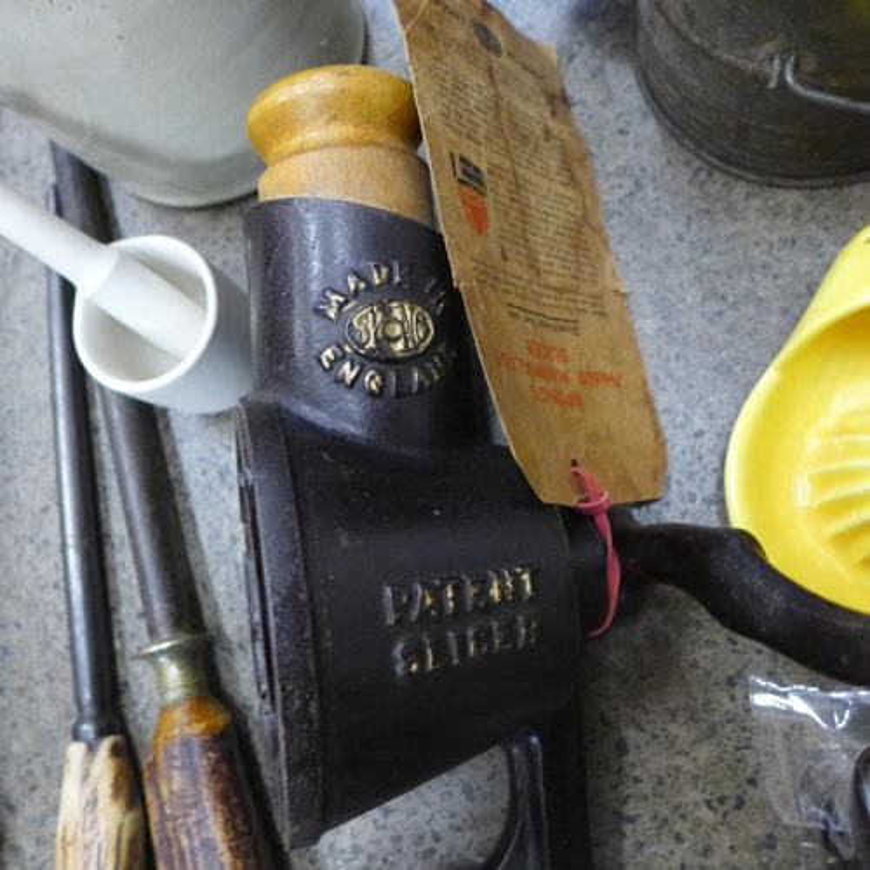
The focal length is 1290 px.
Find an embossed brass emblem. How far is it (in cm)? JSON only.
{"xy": [387, 331], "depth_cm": 43.8}
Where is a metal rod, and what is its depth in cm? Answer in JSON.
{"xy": [80, 522], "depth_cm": 55.4}
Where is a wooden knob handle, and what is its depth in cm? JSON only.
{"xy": [343, 140], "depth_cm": 44.2}
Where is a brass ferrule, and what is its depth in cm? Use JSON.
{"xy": [180, 667], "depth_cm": 51.5}
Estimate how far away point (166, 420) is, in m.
0.571
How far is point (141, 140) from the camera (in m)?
0.502
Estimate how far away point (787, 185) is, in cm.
53.5
